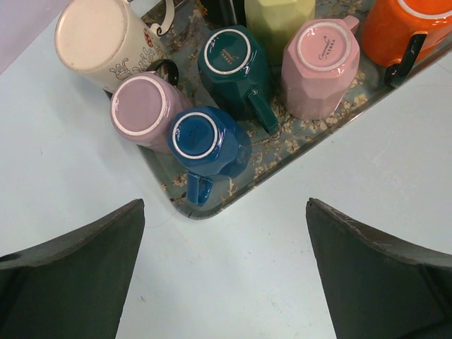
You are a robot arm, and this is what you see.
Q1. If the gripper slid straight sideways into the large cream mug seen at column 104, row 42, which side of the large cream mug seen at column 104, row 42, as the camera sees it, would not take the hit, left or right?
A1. left

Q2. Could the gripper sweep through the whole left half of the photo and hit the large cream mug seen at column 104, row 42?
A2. yes

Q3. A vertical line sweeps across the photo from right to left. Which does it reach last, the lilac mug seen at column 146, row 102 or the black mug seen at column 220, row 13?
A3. the lilac mug

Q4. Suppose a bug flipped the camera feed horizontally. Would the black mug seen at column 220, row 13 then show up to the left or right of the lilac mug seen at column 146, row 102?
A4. left

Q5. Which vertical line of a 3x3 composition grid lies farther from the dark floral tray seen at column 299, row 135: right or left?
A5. left

